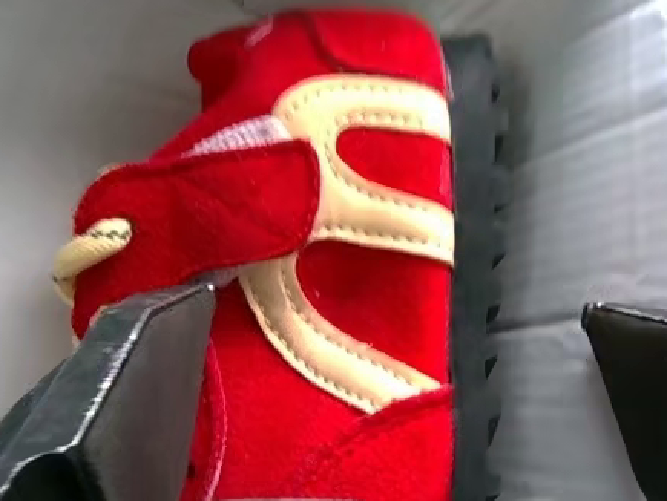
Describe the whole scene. A red shoe with cream stitched trim, a wide strap and a black treaded sole fills much of the view, against a grey background. Two dark gripper fingers reach in from the lower left and the right edge, with the left one overlapping part of the shoe.
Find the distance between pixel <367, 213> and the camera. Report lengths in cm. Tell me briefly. The z-distance from the camera to pixel <367, 213> is 12.1 cm.
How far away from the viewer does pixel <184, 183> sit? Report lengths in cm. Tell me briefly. The camera is separated from pixel <184, 183> by 10.8 cm.
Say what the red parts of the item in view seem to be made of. They seem to be made of a soft, suede-like material.
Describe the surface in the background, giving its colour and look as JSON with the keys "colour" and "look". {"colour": "grey", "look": "smooth, with a few creases or lines"}
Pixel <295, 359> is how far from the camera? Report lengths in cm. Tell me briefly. Measured from the camera, pixel <295, 359> is 10.3 cm away.
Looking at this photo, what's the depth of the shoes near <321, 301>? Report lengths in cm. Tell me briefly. The depth at the shoes near <321, 301> is 10.8 cm.
